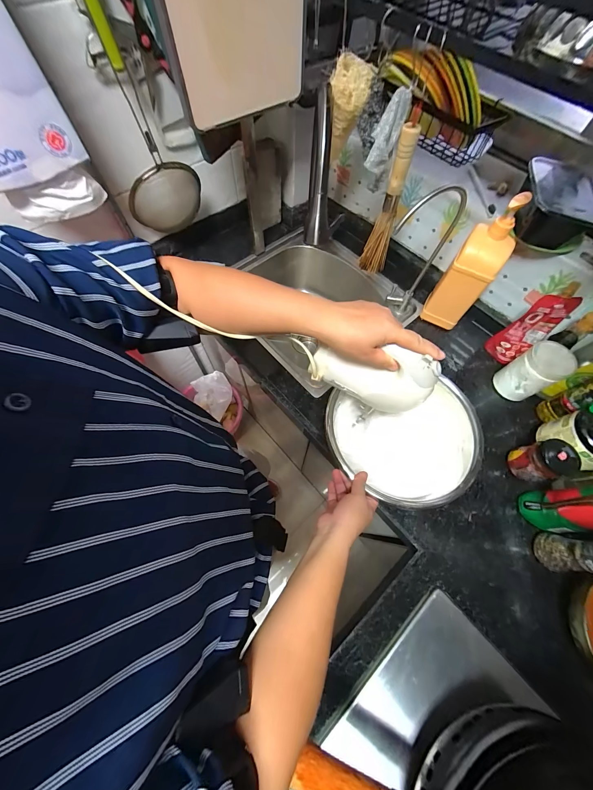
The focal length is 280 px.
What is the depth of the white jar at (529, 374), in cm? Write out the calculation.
Edge pixels: (500, 396), (569, 349)
Real span across the view ~ 17.9 cm
Span in the image = sqrt((569 - 500)**2 + (396 - 349)**2) = 83 px
Depth = focal length * real span / span in the image = 280 * 17.9 / 83 = 60.4 cm
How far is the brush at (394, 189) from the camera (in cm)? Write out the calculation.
Edge pixels: (420, 105), (368, 272)
Real span across the view ~ 33.0 cm
Span in the image = sqrt((420 - 368)**2 + (272 - 105)**2) = 175 px
Depth = focal length * real span / span in the image = 280 * 33.0 / 175 = 52.8 cm
